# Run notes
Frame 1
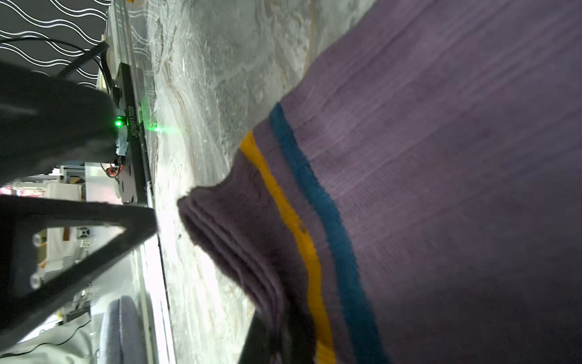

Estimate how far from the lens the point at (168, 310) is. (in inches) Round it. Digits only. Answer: 8
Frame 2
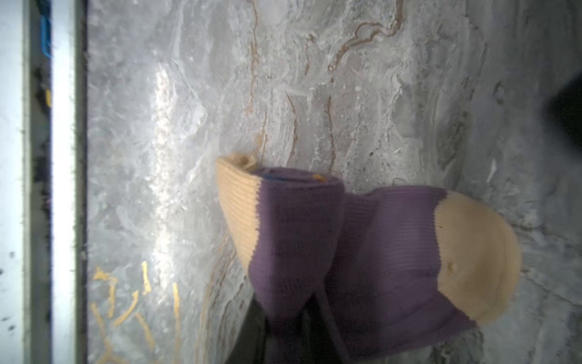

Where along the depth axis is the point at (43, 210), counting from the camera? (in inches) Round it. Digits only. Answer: 4
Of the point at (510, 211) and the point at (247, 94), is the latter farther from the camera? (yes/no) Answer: No.
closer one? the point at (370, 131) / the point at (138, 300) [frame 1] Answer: point at (370, 131)
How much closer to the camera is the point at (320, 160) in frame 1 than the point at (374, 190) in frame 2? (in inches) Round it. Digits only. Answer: 2
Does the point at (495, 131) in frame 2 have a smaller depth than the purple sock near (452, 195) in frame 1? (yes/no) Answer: No.
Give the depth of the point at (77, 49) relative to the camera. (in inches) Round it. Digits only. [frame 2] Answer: 4
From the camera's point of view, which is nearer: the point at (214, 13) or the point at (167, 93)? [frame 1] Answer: point at (214, 13)
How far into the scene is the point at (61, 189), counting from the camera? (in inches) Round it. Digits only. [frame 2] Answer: 4
